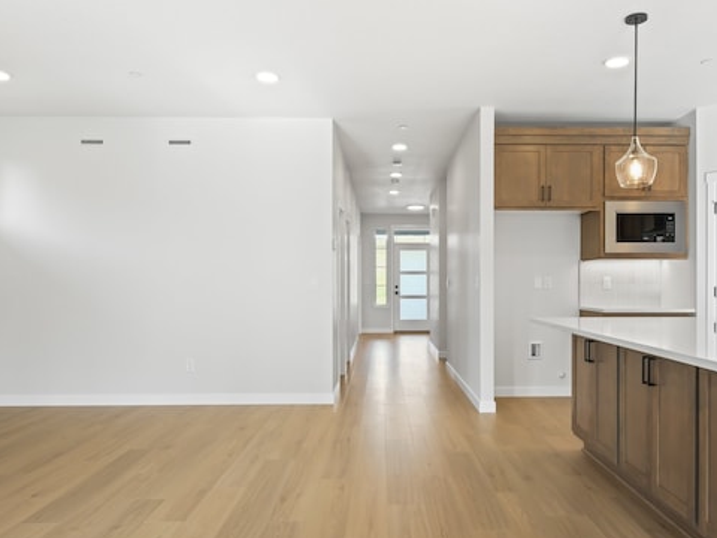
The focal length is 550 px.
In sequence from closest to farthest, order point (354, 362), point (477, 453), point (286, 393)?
point (477, 453) < point (286, 393) < point (354, 362)

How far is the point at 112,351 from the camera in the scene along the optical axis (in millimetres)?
5423

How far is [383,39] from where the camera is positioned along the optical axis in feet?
11.8

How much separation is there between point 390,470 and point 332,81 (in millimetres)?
2919

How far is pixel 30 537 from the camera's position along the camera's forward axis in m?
2.56

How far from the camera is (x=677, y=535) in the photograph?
7.57 feet

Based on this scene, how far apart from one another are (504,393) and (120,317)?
385cm

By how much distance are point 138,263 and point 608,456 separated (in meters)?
4.46

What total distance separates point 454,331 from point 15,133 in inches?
194

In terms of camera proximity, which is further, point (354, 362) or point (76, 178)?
point (354, 362)

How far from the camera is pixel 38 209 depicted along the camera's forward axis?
18.1ft

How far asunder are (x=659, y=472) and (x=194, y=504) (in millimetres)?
2326

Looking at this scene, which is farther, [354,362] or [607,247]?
[354,362]

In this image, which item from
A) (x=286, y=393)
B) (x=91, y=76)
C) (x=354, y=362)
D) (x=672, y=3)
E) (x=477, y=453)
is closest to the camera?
(x=672, y=3)

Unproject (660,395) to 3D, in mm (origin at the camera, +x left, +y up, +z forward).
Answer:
(-1414, -590, 2428)

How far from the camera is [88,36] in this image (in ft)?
12.2

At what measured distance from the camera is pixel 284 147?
5.42 meters

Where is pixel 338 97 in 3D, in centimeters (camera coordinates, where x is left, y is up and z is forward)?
(16, 144, 473)

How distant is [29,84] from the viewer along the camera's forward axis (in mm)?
4621

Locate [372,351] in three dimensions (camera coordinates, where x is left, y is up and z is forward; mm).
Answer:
(-256, -1429, 9341)

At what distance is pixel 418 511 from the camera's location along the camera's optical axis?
268 centimetres

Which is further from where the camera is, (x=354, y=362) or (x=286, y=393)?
(x=354, y=362)

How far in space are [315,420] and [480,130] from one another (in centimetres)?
290
